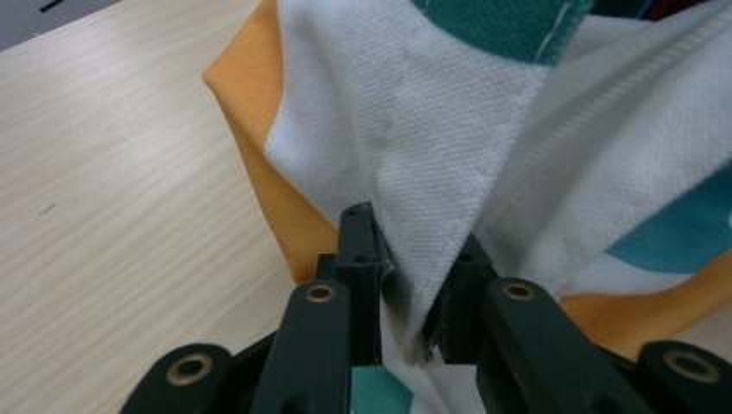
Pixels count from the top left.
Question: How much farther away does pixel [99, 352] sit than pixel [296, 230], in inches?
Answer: 1.5 inches

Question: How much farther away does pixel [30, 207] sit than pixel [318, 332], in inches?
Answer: 6.2 inches

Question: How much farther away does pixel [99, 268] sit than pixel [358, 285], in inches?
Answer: 4.5 inches

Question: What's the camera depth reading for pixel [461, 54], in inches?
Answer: 2.5 inches

